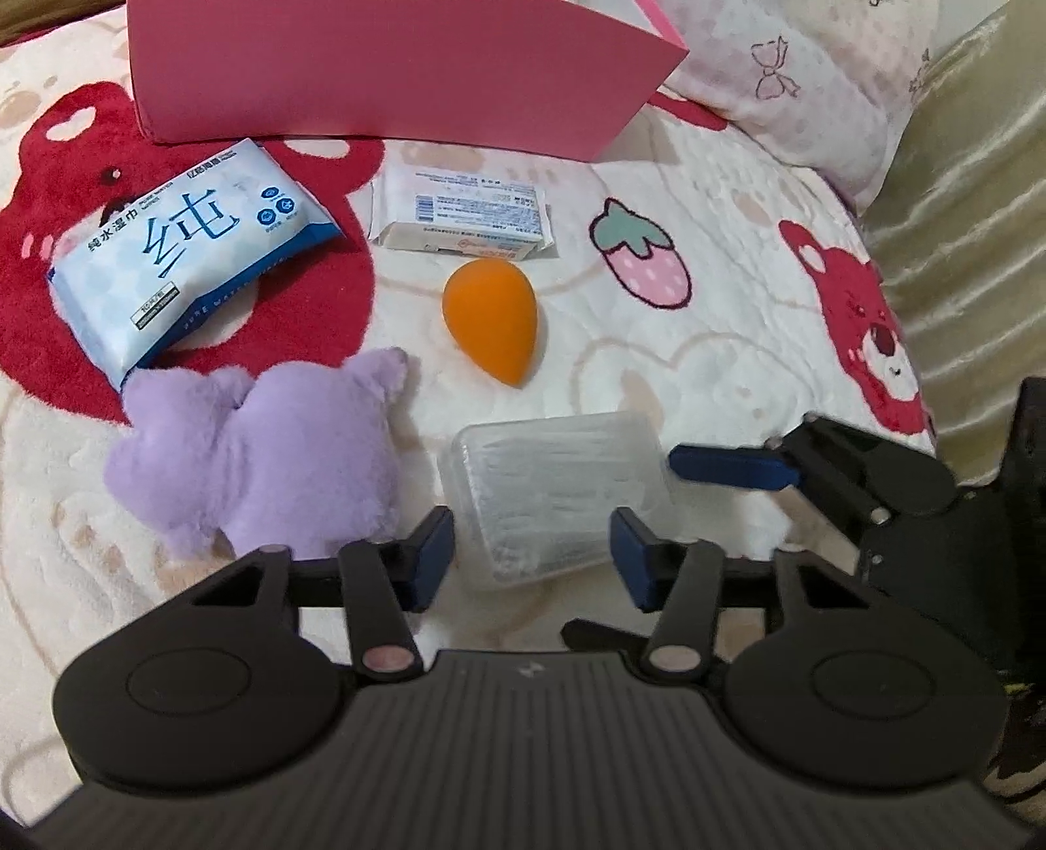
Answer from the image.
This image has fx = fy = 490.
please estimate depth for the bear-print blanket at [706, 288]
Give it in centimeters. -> 29.3 cm from the camera.
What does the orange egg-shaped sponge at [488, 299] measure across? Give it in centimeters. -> About 3.8 cm across.
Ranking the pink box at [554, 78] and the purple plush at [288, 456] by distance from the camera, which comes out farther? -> It would be the pink box.
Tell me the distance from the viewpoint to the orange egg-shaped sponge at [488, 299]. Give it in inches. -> It's roughly 7.4 in from the lens.
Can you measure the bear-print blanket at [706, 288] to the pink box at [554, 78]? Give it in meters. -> Around 0.160 m.
